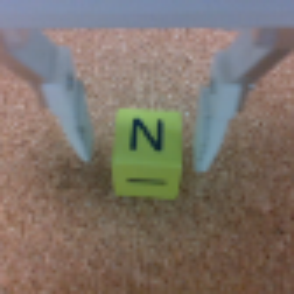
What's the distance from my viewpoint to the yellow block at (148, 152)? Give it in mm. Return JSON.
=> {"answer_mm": 179}
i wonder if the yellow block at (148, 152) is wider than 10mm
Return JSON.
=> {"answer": true}
